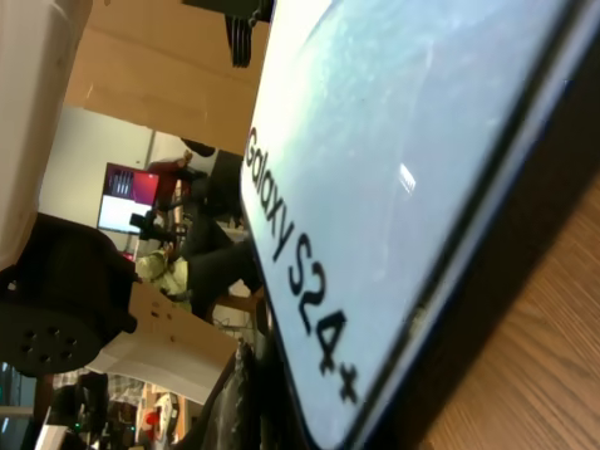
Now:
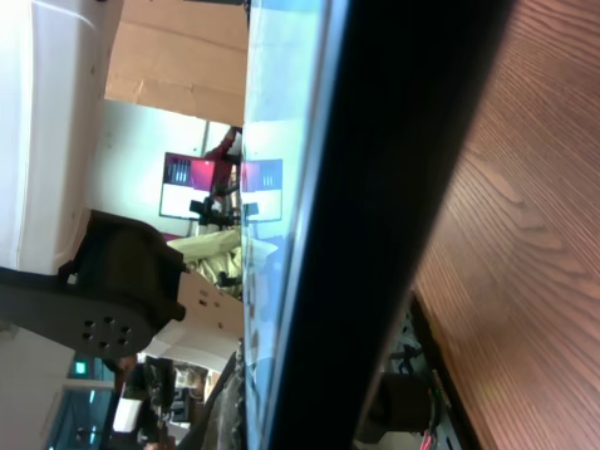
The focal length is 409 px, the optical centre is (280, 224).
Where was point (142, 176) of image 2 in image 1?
[78, 186]
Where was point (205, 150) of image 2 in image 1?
[148, 163]
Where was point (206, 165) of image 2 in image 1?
[149, 178]
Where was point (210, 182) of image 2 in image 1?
[153, 196]
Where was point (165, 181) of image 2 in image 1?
[104, 192]
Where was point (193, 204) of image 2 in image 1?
[134, 217]
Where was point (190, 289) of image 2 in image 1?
[141, 300]
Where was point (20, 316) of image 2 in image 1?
out of view
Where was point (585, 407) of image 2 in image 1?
[517, 417]
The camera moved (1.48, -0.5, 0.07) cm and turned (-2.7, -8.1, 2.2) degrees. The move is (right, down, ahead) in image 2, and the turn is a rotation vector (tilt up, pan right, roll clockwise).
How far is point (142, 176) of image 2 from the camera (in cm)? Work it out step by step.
Same point in image 1: (78, 186)
Lens distortion: small
Corrected for the turn = (78, 186) rotated by (2.7, 8.1, -2.2) degrees = (143, 175)
Disparity in x = 143 − 142 = 1 px, too small to triangulate
Depth by eye ≈ 391.6 cm
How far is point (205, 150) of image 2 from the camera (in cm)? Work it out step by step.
Same point in image 1: (148, 163)
Lens distortion: small
Corrected for the turn = (148, 163) rotated by (2.7, 8.1, -2.2) degrees = (206, 150)
Disparity in x = 206 − 205 = 1 px, too small to triangulate
Depth by eye ≈ 380.7 cm
